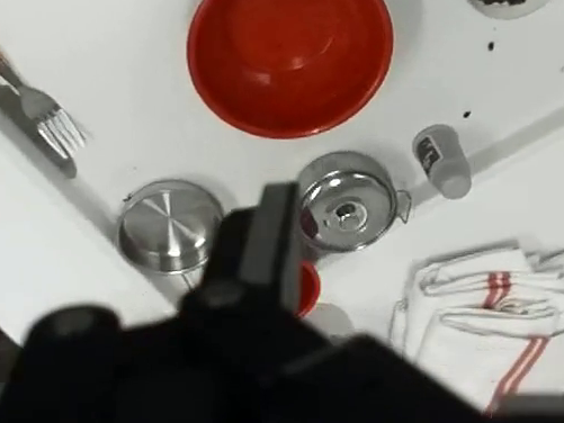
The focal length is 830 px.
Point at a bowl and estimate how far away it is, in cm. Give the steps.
Location: (288, 44)
Edges: (187, 46), (392, 46)
Span in the image = 392 − 187 = 205 px
Actual span ≈ 16.5 cm
Distance from the camera = focal length × actual span / span in the image = 830 × 16.5 / 205 = 66.8 cm
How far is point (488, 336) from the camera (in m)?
0.958
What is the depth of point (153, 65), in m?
0.691
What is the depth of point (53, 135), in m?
0.708
